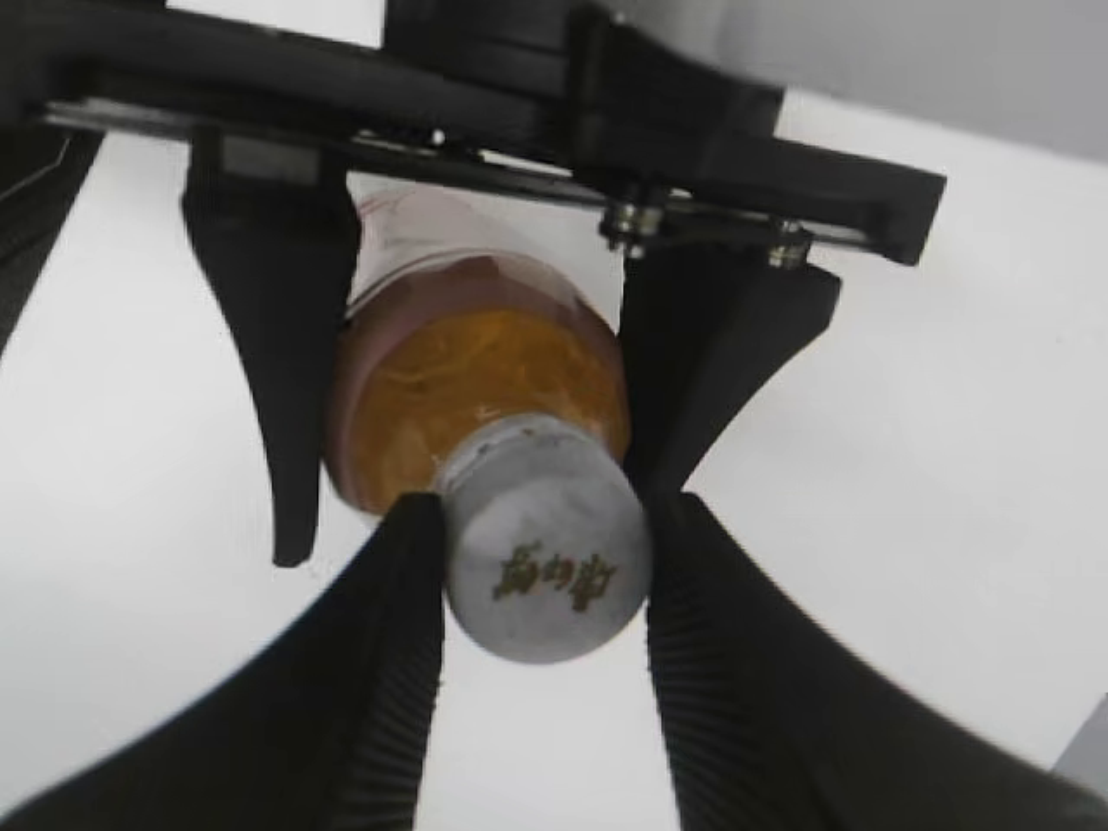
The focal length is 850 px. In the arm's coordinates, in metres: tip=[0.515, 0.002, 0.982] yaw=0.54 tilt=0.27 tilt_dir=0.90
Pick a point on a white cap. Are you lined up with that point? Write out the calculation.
White cap: pixel (544, 558)
Where the gripper would land: (550, 561)
Gap right in the picture ~ -0.004 m
Gap up in the picture ~ 0.007 m
Picture right, in the arm's axes = (cos(yaw), sin(yaw)) = (cos(0.54), sin(0.54)) = (0.858, 0.514)
Picture up, in the arm's axes = (-sin(yaw), cos(yaw)) = (-0.514, 0.858)
Move = gap right * picture right + gap up * picture up = -0.004 * (0.858, 0.514) + 0.007 * (-0.514, 0.858) = (-0.007, 0.004) m
Goal = tip + move = (0.515, 0.002) + (-0.007, 0.004) = (0.508, 0.006) m
Length of the move = sqrt((-0.007)**2 + 0.004**2) = 0.008 m
Lined up (within 0.02 m)? 0.008 < 0.02, so yes
